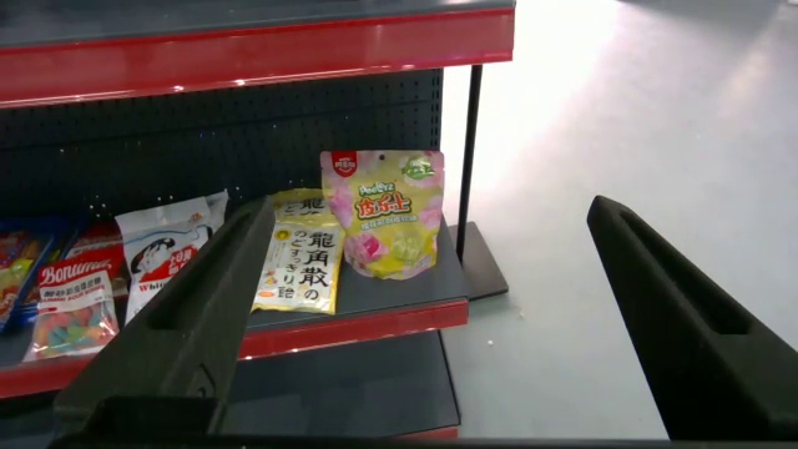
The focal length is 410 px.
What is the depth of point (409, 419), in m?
0.888
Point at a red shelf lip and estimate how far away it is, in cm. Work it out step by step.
Position in the image: (92, 70)
Edges: (254, 29), (259, 83)
Size in the image = √((259 − 254)² + (83 − 29)²) = 54 px
True size ≈ 3.8 cm
Depth = focal length × true size ÷ size in the image = 410 × 3.8 ÷ 54 = 28.9 cm
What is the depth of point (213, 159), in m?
0.718
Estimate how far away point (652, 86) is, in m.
1.902
